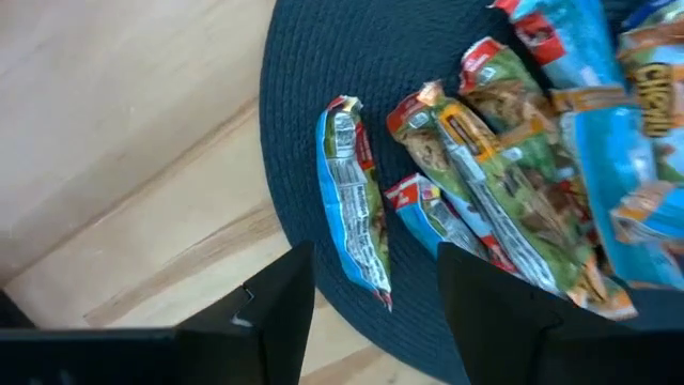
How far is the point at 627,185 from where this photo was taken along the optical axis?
164mm

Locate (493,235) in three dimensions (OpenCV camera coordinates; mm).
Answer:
(79, 21, 185)

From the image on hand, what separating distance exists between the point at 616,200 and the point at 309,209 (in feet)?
0.550

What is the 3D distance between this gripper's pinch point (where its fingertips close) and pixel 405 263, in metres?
0.126

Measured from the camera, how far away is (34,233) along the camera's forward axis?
256mm

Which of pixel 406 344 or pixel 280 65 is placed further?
pixel 406 344

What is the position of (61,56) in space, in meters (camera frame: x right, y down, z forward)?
(-0.182, -0.090, 0.220)

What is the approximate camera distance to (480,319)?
0.078 metres

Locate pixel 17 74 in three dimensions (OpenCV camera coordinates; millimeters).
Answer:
(-215, -80, 226)

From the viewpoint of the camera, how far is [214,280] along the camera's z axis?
0.253m

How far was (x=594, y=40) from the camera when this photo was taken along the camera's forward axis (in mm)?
166

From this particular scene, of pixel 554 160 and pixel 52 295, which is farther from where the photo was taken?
pixel 52 295

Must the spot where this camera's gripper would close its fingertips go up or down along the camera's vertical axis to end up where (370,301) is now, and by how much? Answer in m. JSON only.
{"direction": "down", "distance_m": 0.053}

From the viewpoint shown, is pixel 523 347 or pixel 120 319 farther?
pixel 120 319

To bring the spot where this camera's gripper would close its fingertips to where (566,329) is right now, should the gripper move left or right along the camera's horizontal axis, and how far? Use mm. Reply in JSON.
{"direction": "right", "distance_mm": 27}

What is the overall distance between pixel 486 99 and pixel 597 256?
0.111m

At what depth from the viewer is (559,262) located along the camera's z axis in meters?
0.167

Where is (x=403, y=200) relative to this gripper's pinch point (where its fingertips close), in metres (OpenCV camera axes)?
(0.024, -0.016, 0.094)

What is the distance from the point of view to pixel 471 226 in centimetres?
19.2

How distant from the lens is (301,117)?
0.212m

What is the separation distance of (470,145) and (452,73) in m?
0.058

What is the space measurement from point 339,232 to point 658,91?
0.551 feet

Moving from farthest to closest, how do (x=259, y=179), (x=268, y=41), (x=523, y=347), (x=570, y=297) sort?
(x=259, y=179), (x=268, y=41), (x=570, y=297), (x=523, y=347)

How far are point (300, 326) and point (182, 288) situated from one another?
207 mm

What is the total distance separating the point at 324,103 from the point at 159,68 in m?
0.107

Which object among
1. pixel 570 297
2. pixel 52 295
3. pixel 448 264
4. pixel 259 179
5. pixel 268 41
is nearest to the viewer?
pixel 448 264

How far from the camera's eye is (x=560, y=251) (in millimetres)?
167
